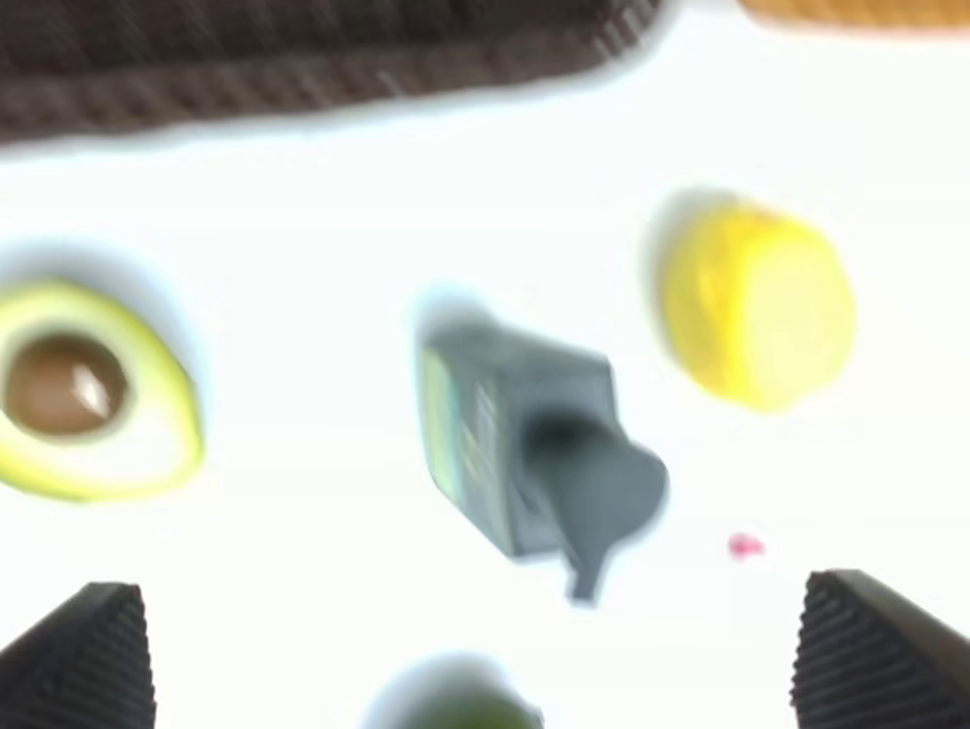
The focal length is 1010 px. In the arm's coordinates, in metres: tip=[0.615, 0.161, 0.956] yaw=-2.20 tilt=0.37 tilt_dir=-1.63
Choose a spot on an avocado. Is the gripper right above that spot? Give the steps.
Avocado: at (67, 391)
Where the gripper would land: (229, 310)
Gap right in the picture ≈ -0.053 m
Gap up in the picture ≈ -0.015 m
Picture right, in the arm's axes = (cos(yaw), sin(yaw)) = (cos(-2.20), sin(-2.20)) = (-0.589, -0.808)
Picture up, in the arm's axes = (-sin(yaw), cos(yaw)) = (0.808, -0.589)
Move = gap right × picture right + gap up × picture up = -0.053 × (-0.589, -0.808) + (-0.015) × (0.808, -0.589) = (0.019, 0.052) m
New position = tip + move = (0.615, 0.161) + (0.019, 0.052) = (0.634, 0.213) m
Distance to move = √(0.019² + 0.052²) = 0.055 m
Lined up (within 0.02 m)? 0.055 ≥ 0.02, so no
